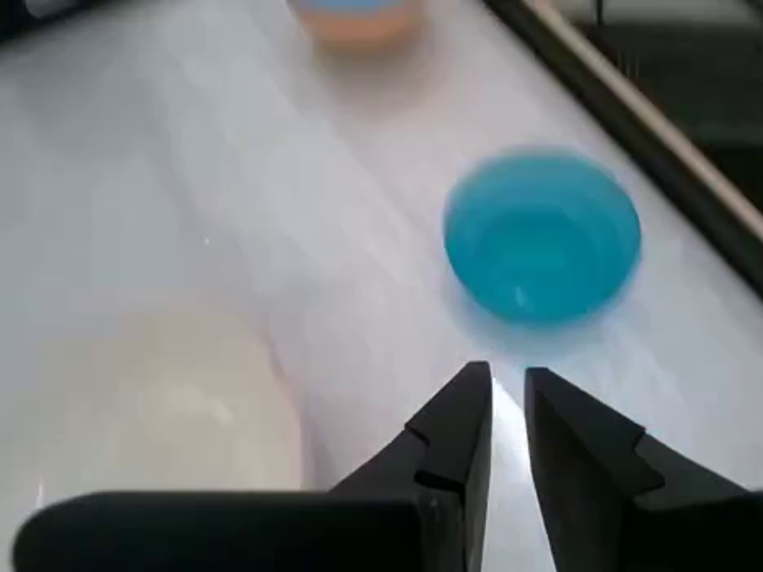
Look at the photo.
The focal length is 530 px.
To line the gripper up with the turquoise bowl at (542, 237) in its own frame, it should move 0.047 meters right and 0.034 meters down.
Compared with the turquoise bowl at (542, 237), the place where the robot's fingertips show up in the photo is lower.
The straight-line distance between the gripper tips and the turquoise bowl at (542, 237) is 0.264 meters.
